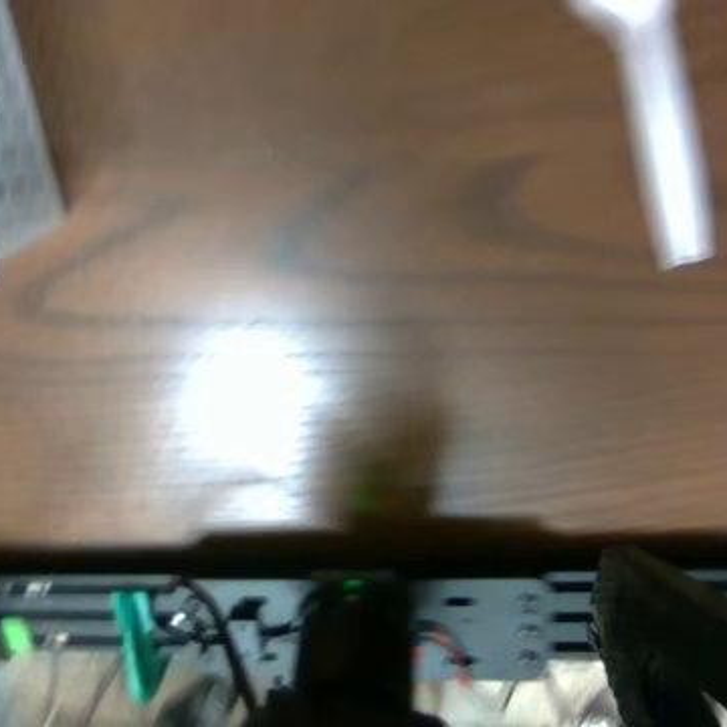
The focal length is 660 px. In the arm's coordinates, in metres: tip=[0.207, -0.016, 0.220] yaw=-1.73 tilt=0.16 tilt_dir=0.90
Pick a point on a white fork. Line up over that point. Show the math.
White fork: pixel (667, 178)
Spot straight below the gripper: (345, 267)
Gap right in the picture ≈ 0.135 m
Gap up in the picture ≈ 0.044 m
Picture right, in the arm's axes = (cos(yaw), sin(yaw)) = (cos(-1.73), sin(-1.73)) = (-0.159, -0.987)
Picture up, in the arm's axes = (-sin(yaw), cos(yaw)) = (0.987, -0.159)
Move = gap right × picture right + gap up × picture up = 0.135 × (-0.159, -0.987) + 0.044 × (0.987, -0.159) = (0.022, -0.140) m
Goal = tip + move = (0.207, -0.016) + (0.022, -0.140) = (0.229, -0.156) m
Length of the move = √(0.022² + (-0.140)²) = 0.142 m
Lined up before moving (within 0.02 m)? 0.142 ≥ 0.02, so no
